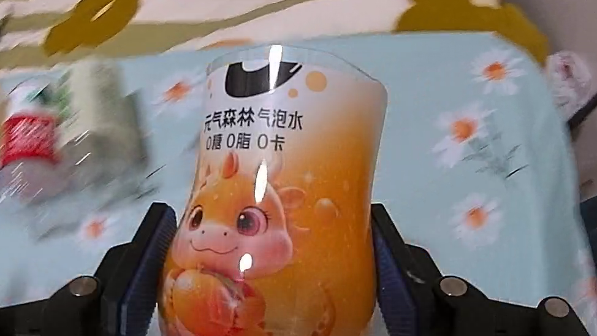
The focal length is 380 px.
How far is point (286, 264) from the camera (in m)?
0.077
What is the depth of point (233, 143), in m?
0.092
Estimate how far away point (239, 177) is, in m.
0.087
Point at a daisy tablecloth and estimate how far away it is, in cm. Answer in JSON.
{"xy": [497, 189], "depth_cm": 24.0}
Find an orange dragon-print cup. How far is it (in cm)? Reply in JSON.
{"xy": [281, 208], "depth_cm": 8.3}
